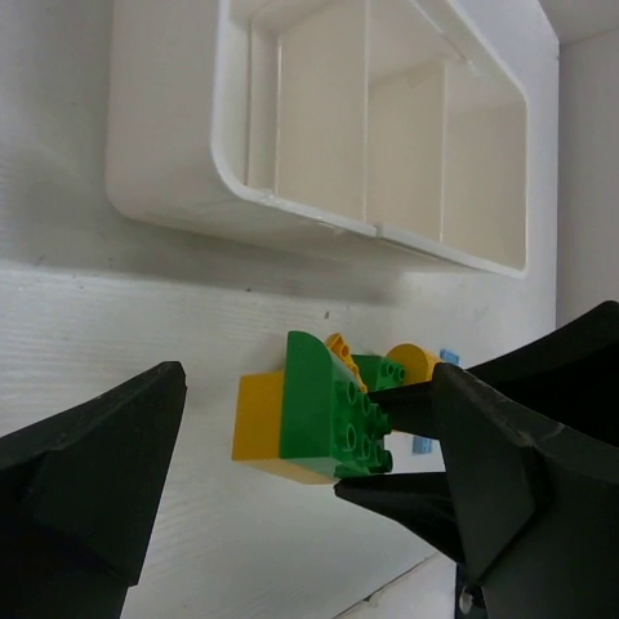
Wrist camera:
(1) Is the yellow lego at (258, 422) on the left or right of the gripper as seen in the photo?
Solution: left
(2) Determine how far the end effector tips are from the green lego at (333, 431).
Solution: 33 millimetres
